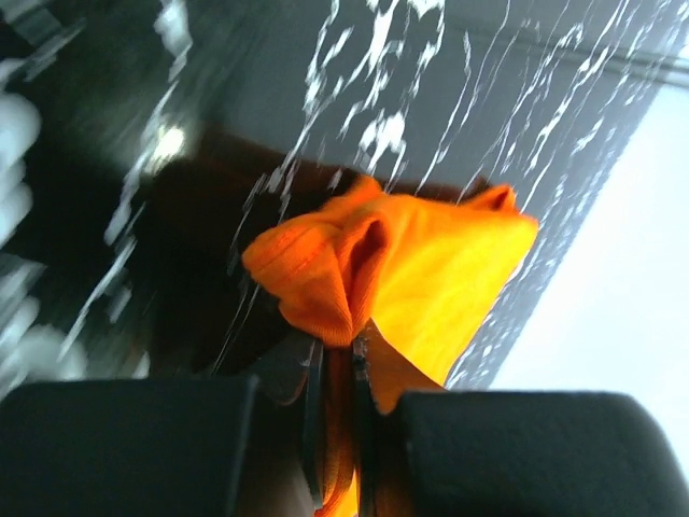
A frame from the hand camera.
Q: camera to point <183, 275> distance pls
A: around 118 mm
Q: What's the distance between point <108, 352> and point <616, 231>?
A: around 720 mm
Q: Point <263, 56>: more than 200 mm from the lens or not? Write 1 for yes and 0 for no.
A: 0
